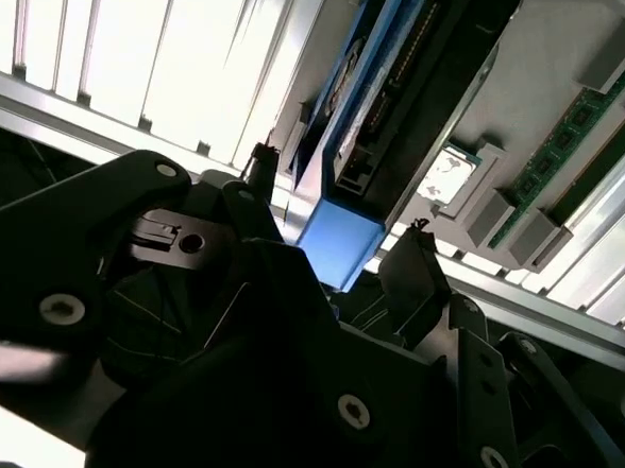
Input: I'm wondering how far the surface at <468, 17> is from the surface at <589, 241>. I need it in millimetres.
Output: about 271 mm
Input: I'm wondering how far the surface at <31, 419> is from the surface at <191, 128>. I need it in millimetres.
Output: about 236 mm
Input: I'm wondering how far the surface at <452, 26> is from the surface at <358, 306>. I need it in millimetres.
Output: about 1304 mm
Input: I want to know how far the surface at <589, 241> is from the camera. I need it in millimetres.
Output: about 306 mm
Input: Which sits further from the lens, the surface at <31, 419> or the surface at <191, 128>?
Output: the surface at <191, 128>
Input: depth from camera for the surface at <158, 198>
I need it in millimetres.
Output: about 92 mm
Input: The surface at <452, 26> nearer to the lens than the surface at <358, 306>?
Output: yes
Input: Give me the depth of the surface at <468, 17>. I need it in millimetres.
Output: about 98 mm
